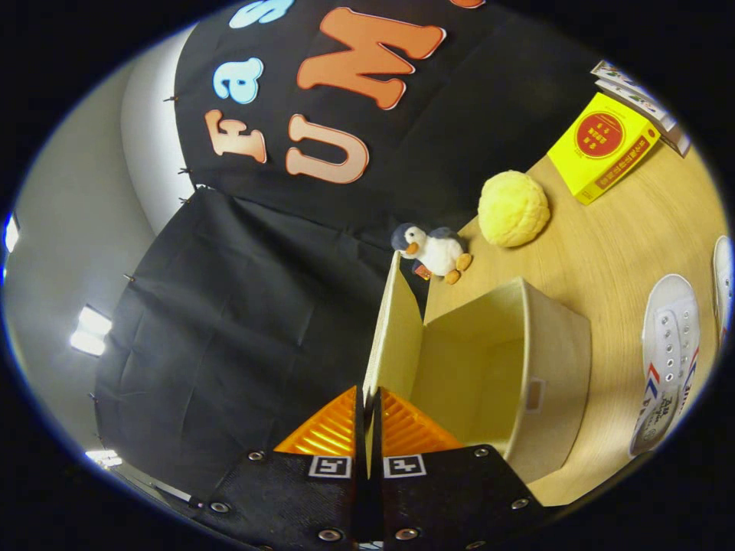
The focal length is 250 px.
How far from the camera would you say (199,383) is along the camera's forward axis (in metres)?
0.76

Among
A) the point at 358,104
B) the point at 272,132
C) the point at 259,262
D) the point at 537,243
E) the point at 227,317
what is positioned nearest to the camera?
the point at 537,243

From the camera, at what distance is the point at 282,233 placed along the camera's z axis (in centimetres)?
119.4

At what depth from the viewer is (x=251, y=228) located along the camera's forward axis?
1.17m

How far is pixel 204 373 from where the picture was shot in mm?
794

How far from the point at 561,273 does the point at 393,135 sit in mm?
635

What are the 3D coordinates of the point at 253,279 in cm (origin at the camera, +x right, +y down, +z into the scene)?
(-52.5, 1.8, 107.1)

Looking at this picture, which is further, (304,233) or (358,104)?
(304,233)

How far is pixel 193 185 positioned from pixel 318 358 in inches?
54.41

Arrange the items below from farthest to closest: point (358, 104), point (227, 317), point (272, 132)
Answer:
point (227, 317) → point (272, 132) → point (358, 104)

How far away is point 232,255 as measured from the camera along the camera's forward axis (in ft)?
3.58

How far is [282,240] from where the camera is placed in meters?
1.19

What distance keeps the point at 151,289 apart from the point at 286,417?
0.92 m

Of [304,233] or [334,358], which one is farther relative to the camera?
[304,233]

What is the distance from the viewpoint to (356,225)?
1.16 meters

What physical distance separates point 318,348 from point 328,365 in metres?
0.09

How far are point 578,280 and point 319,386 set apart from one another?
0.97 metres

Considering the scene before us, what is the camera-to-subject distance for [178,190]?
1270 millimetres

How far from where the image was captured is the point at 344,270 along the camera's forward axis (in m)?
1.19

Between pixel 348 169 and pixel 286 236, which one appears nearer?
pixel 348 169

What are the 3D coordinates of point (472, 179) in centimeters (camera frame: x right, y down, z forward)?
(33.8, -36.0, 70.9)

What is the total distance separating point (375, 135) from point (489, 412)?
0.86 meters

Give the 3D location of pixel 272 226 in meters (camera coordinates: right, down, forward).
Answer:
(-0.479, -0.292, 1.196)
